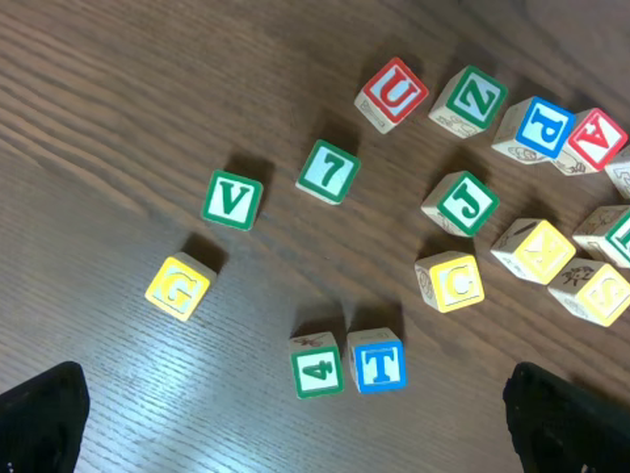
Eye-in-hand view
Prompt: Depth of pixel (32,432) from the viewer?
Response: 7.6 centimeters.

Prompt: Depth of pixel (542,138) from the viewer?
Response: 26.6 centimeters.

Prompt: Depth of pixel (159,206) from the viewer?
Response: 27.9 centimeters.

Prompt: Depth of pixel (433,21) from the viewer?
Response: 28.7 centimeters.

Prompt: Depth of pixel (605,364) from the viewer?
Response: 31.0 centimeters.

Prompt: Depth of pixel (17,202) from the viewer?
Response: 27.1 centimeters.

